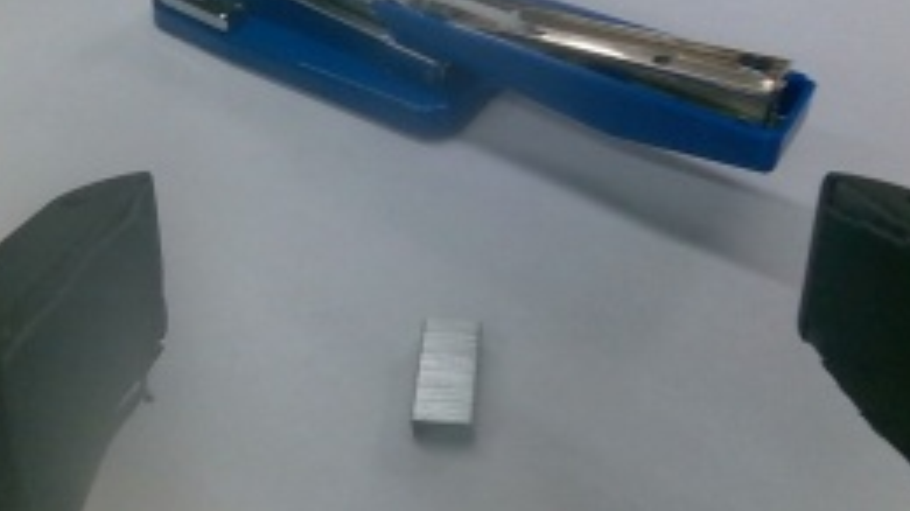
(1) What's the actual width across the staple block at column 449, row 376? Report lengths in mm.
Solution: about 12 millimetres
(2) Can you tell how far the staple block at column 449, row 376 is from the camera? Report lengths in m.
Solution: about 0.159 metres
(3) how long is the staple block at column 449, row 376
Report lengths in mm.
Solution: about 24 millimetres
